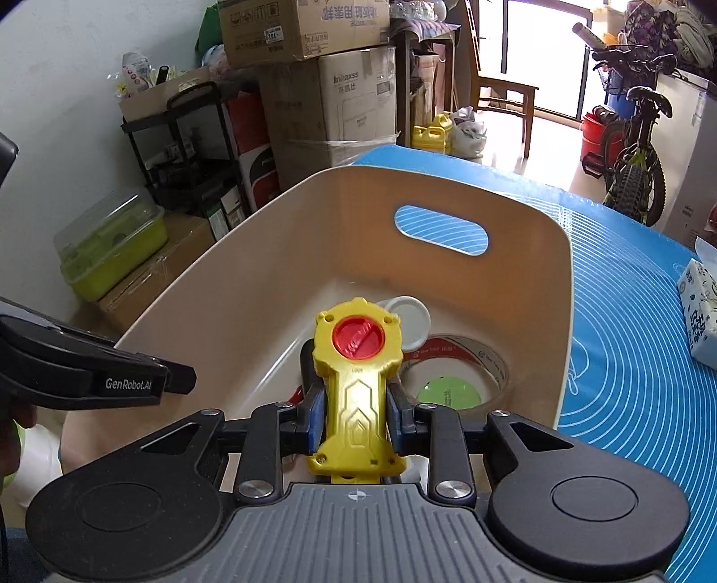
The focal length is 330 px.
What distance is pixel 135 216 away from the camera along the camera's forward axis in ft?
2.423

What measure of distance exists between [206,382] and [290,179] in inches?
38.11

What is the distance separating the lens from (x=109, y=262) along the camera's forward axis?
0.685 m

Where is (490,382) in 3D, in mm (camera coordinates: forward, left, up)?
(244, -104, -52)

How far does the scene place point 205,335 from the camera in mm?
211

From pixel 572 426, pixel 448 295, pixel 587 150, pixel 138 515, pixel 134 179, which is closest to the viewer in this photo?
pixel 138 515

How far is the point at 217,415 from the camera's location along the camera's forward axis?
0.087m

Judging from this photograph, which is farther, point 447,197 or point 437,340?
point 437,340

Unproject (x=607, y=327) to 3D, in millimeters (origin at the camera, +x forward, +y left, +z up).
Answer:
(276, -258, -12)

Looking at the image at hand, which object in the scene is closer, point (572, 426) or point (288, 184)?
point (572, 426)

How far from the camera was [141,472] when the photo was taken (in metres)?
0.054

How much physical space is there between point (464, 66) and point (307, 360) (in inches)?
76.96

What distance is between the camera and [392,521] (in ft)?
0.164

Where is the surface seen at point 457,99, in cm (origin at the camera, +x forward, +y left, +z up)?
(159.7, -58.0, 125.9)

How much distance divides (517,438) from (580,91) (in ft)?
10.695

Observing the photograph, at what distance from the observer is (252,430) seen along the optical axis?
80mm

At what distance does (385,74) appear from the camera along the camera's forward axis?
0.898m

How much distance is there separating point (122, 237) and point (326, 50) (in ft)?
2.393

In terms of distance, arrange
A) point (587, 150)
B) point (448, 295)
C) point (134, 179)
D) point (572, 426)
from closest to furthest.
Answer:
point (572, 426), point (448, 295), point (134, 179), point (587, 150)

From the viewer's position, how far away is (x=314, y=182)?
251 mm

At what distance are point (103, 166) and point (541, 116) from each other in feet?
10.184

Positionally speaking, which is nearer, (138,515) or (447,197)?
(138,515)

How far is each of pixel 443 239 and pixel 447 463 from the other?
1.125 ft
